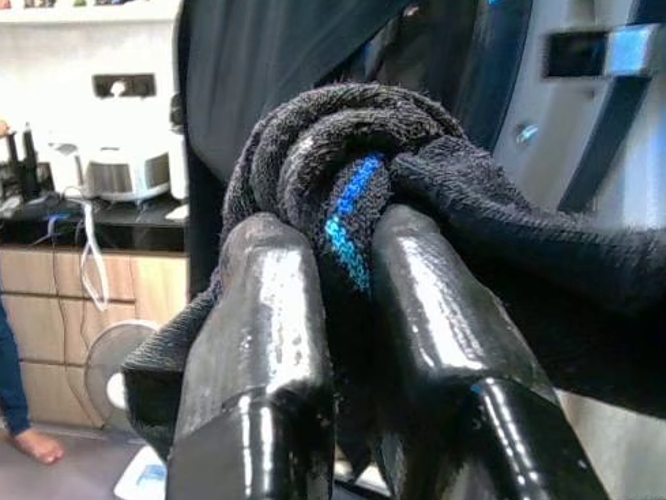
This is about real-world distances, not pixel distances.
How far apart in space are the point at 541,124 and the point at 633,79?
0.034 meters

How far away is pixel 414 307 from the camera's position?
64mm

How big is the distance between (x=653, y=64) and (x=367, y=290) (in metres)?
0.177

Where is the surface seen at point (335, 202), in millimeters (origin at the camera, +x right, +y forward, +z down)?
(0, 84, -7)

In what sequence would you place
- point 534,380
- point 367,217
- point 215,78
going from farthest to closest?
point 215,78
point 367,217
point 534,380

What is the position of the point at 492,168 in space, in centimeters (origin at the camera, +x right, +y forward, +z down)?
(2.5, 8.9, -1.3)

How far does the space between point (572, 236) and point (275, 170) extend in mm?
50

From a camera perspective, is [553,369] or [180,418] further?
[553,369]

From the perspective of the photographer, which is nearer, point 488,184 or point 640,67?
point 488,184

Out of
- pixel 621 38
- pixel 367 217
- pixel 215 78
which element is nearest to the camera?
pixel 367 217

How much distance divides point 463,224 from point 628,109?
6.72 inches

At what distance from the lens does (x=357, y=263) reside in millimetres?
79

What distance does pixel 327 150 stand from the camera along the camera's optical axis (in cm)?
8.9

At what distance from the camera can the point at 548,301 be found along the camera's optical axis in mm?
84

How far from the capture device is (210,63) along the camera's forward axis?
398 millimetres

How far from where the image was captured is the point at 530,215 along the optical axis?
78 millimetres

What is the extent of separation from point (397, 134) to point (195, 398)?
0.053m

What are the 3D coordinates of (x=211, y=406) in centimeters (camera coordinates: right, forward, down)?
(-1.3, 5.7, 1.6)

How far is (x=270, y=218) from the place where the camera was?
0.297 feet

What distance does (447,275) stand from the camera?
6.7cm

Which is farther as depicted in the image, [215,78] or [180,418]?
[215,78]

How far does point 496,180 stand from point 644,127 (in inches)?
6.52

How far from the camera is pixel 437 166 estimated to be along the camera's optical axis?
88 mm
